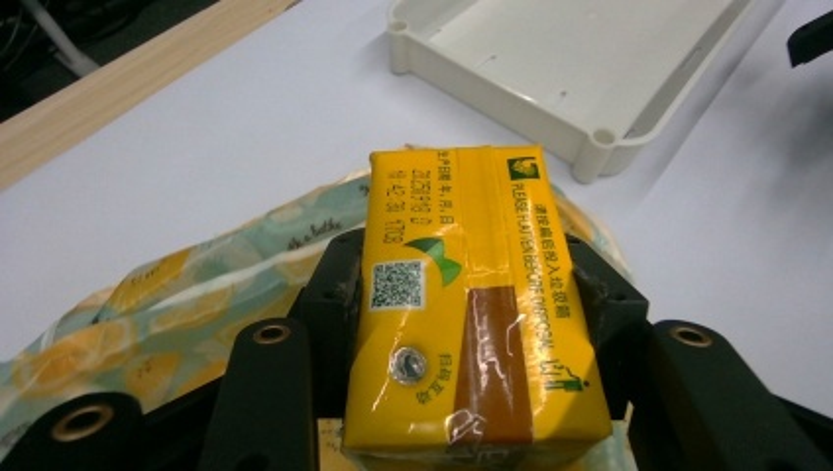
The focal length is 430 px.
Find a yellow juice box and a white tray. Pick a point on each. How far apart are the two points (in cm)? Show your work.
Yellow juice box: at (476, 395), depth ≈ 7.0 cm
White tray: at (576, 69), depth ≈ 32.8 cm
Gap in the image plane ≈ 19.3 cm
Depth gap = 32.8 − 7.0 = 25.8 cm
Distance = √(gap in the image plane² + depth gap²) = √(19.3² + 25.8²) = 32.2 cm
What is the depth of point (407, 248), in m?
0.086
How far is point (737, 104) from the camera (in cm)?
30.7
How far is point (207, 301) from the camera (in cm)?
16.9
